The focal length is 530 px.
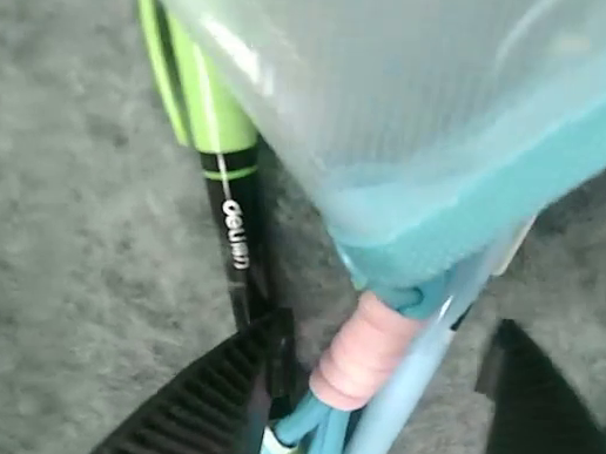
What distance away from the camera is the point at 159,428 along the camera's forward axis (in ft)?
0.293

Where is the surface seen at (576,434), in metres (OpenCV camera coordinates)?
(0.046, 0.035, 0.086)

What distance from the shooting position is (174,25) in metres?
0.090

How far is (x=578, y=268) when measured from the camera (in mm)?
115

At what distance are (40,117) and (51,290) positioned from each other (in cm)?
4.1

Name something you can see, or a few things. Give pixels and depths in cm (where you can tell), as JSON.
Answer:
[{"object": "pale blue pen", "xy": [403, 420], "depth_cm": 12.8}, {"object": "green-and-black pen", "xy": [233, 198], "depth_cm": 10.3}, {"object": "pouch", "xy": [443, 103]}, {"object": "pink-gripped pen", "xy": [363, 357], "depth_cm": 10.9}]

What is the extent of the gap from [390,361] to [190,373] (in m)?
0.040

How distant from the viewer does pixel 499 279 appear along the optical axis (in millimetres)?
118

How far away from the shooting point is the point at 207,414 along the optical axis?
93 mm

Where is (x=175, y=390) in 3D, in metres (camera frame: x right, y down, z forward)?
(-0.023, 0.030, 0.098)

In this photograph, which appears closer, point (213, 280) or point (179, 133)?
point (179, 133)

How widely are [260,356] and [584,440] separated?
2.42 inches

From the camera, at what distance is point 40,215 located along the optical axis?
117 mm

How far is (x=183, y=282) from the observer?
0.404ft

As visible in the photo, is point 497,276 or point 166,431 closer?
point 166,431

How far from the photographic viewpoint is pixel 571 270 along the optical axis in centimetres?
11.6

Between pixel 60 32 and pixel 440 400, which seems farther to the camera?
pixel 440 400
